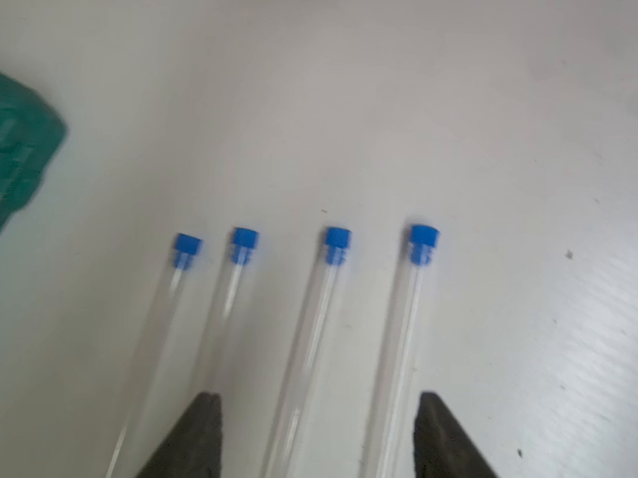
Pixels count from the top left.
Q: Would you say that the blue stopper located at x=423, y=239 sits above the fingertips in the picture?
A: Yes.
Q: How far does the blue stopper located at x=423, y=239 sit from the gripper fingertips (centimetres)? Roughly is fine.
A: Approx. 15 centimetres.
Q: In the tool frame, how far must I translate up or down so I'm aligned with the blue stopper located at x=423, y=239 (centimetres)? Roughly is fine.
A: Down: 4 centimetres.
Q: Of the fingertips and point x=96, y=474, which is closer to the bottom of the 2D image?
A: Point x=96, y=474.
